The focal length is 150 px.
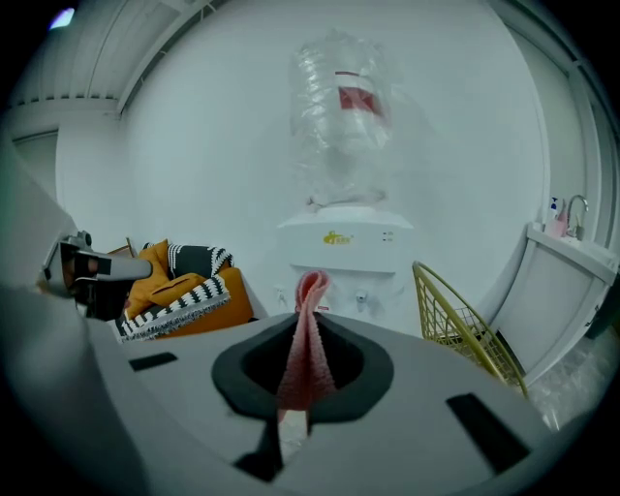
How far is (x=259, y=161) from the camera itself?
569 millimetres

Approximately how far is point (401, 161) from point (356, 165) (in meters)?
0.28

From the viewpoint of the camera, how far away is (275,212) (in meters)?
0.63

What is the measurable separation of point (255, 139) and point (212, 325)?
89.5 cm

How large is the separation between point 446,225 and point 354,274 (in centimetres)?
44.0

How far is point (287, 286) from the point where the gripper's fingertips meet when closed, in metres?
0.68

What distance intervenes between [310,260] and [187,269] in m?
0.99

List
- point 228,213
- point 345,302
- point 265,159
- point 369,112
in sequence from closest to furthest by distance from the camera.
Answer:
point 369,112, point 345,302, point 265,159, point 228,213

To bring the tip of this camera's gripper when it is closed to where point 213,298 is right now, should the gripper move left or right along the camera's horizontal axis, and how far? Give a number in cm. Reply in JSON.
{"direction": "left", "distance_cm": 46.0}

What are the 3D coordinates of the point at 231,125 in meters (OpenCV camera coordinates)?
(-0.388, -0.577, 0.545)

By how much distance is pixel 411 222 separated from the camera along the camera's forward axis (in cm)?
47.1

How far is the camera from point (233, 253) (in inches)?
31.05

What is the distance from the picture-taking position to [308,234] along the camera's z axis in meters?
0.31

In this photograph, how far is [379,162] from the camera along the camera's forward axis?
276mm

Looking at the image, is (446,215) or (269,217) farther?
(269,217)

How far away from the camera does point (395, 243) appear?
262mm

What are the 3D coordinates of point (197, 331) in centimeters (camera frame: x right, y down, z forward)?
(-50.9, 39.7, 50.0)

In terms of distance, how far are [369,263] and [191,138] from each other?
45.18 inches

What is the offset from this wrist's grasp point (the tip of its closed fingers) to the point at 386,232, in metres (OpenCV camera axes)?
(0.151, -0.075, 0.155)

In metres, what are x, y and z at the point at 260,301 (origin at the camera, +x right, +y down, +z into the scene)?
(-0.319, 0.368, 0.860)

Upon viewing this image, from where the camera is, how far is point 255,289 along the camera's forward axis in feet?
2.73

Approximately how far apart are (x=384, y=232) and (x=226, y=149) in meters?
0.79

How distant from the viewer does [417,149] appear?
0.39 metres

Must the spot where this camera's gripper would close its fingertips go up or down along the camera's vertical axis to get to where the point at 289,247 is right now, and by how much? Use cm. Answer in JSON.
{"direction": "up", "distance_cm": 4.4}

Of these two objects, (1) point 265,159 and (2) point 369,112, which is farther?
(1) point 265,159

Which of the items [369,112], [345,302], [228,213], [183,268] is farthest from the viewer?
[183,268]

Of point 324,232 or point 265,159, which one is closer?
point 324,232
